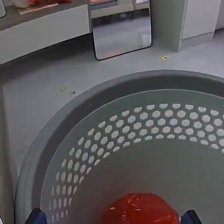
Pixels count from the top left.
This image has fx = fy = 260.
What's the distance to the spot at pixel (49, 199) from the camera position?

Its depth is about 19.7 centimetres.

Any idea how far the spot at pixel (151, 44) is from the grey perforated basket near (157, 126)?

That's roughly 155.2 centimetres.

Hey, which is nearer the camera, the spot at pixel (7, 45) or the grey perforated basket near (157, 126)?

Going with the grey perforated basket near (157, 126).

In this picture, how far from the camera is the spot at pixel (186, 32)?

Close to 161.5 centimetres.

Say how far the spot at pixel (186, 32) is from the spot at pixel (215, 126).

I get 148.5 centimetres.

